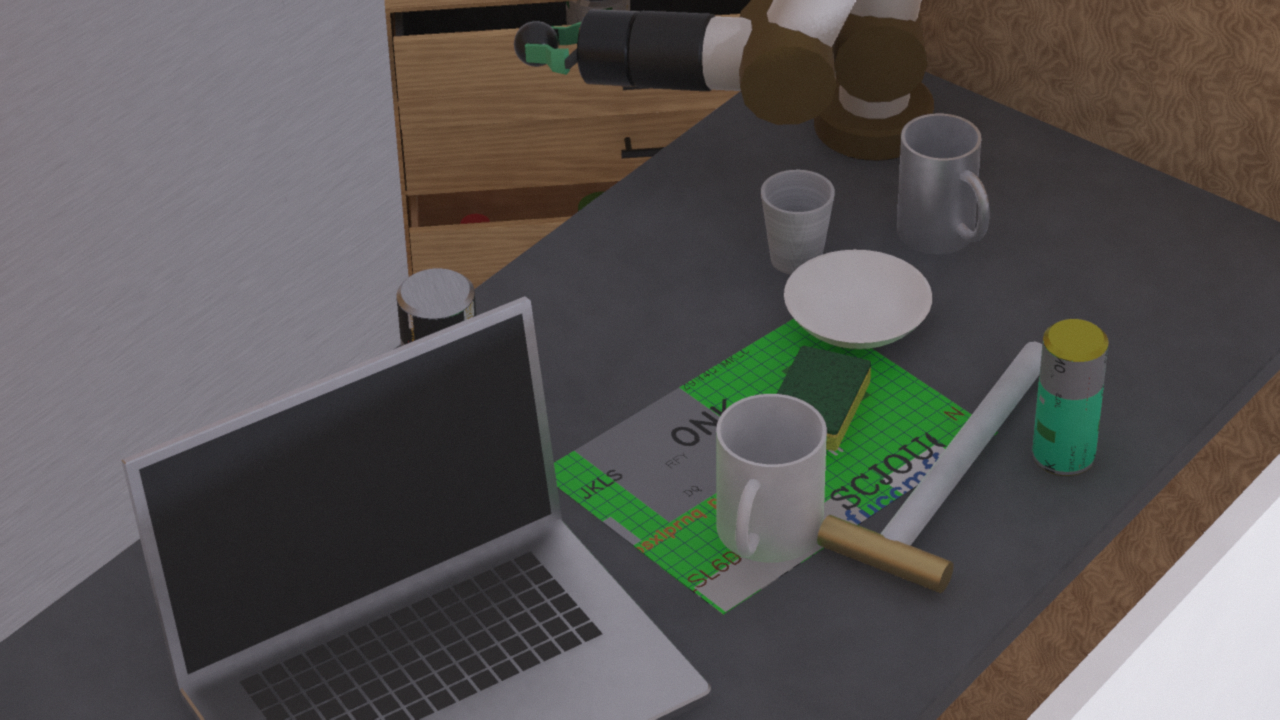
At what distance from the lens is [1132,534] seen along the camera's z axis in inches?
119.96

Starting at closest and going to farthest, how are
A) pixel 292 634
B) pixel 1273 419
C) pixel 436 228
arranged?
pixel 292 634
pixel 1273 419
pixel 436 228

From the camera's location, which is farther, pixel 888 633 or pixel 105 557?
pixel 105 557

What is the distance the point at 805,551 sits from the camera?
236.3 centimetres

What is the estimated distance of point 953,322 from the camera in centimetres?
258.9

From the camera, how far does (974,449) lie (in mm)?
2428

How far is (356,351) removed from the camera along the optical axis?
400.6 cm

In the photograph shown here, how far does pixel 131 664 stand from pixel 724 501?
1.605 ft

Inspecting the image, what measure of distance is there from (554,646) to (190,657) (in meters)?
0.28

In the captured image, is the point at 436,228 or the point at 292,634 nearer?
the point at 292,634

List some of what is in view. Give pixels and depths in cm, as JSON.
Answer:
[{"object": "bowl", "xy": [858, 298], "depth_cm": 260.9}, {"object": "hammer", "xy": [934, 488], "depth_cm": 238.6}]

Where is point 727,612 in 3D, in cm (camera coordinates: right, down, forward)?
(7.0, 20.2, 231.7)

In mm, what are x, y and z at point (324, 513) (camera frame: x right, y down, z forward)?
(-245, 119, 2252)

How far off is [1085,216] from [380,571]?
798 mm

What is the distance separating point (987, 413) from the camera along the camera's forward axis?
2.45 m

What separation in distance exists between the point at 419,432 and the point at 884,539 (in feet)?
1.27

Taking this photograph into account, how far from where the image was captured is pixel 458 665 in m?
2.26

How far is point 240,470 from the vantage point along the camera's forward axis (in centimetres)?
219.2
